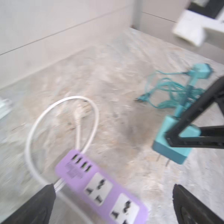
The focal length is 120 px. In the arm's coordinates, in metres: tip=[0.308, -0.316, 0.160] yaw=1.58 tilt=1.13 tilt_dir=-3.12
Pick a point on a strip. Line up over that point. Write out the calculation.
Strip: pixel (103, 190)
Spot straight below the gripper: (114, 208)
Error right in the image ~ -0.017 m
Error up in the image ~ 0.023 m
Image right, in the arm's axes = (cos(yaw), sin(yaw)) = (cos(1.58), sin(1.58)) = (-0.009, 1.000)
Image up, in the arm's axes = (-sin(yaw), cos(yaw)) = (-1.000, -0.009)
Move = error right * image right + error up * image up = -0.017 * (-0.009, 1.000) + 0.023 * (-1.000, -0.009) = (-0.023, -0.017) m
Target = tip + move = (0.308, -0.316) + (-0.023, -0.017) = (0.285, -0.333) m
Length of the move = sqrt((-0.023)**2 + (-0.017)**2) = 0.029 m
Lined up before moving (within 0.02 m)? 0.029 >= 0.02, so no
